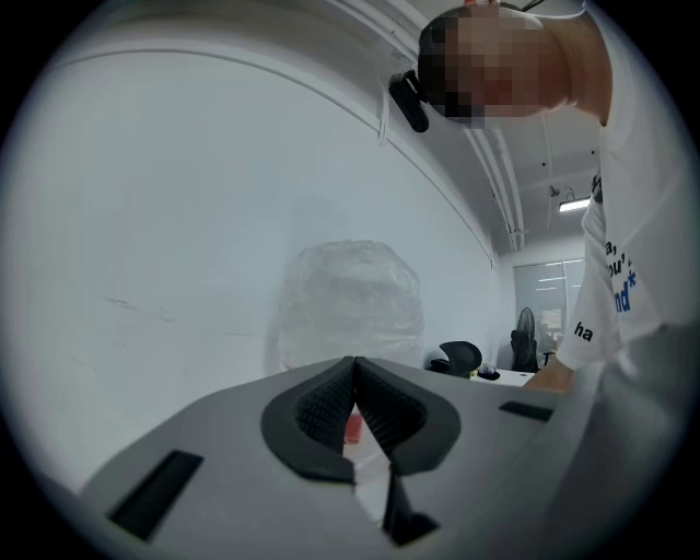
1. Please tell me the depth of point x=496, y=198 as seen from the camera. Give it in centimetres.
147 cm.
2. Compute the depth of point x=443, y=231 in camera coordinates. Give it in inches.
37 in.
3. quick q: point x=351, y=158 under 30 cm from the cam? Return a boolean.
False
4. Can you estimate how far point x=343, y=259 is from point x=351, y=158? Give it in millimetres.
556 mm.
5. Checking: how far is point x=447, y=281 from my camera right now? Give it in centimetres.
90 cm.
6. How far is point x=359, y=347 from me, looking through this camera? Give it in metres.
0.17 m.
